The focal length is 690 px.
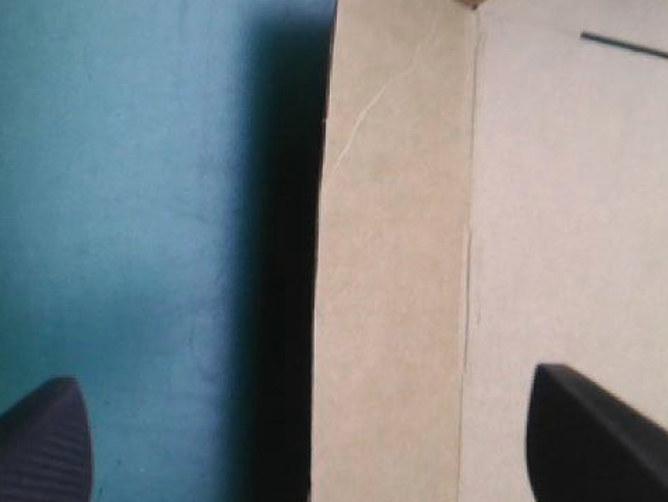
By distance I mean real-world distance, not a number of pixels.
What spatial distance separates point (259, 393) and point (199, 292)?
45 mm

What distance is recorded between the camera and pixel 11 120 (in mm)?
224

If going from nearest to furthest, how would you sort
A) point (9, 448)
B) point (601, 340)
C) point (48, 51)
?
point (9, 448), point (48, 51), point (601, 340)

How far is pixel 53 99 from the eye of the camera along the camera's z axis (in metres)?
0.230

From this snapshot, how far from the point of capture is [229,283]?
0.256 m

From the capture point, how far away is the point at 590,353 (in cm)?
34.0

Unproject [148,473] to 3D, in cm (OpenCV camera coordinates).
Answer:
(-6.4, 7.7, 24.0)

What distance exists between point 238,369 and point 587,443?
6.83 inches

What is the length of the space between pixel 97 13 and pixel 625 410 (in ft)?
0.697

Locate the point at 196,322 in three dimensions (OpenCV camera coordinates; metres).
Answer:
(-0.050, 0.026, 0.250)

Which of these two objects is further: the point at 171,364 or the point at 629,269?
the point at 629,269

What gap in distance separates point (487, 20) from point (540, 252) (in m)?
0.109

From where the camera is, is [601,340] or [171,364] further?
[601,340]

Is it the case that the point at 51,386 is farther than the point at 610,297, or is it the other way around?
the point at 610,297

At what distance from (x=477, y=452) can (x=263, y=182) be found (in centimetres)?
15.1

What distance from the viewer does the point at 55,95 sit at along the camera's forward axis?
230 millimetres

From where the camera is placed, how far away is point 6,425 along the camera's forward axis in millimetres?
96

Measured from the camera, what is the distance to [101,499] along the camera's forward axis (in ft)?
0.763

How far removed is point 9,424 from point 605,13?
0.342 metres

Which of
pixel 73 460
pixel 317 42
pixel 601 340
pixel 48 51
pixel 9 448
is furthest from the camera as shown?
pixel 601 340

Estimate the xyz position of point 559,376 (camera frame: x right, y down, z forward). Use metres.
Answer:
(0.035, 0.020, 0.112)

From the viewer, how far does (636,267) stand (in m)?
0.356

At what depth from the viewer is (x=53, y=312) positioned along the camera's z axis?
8.96 inches
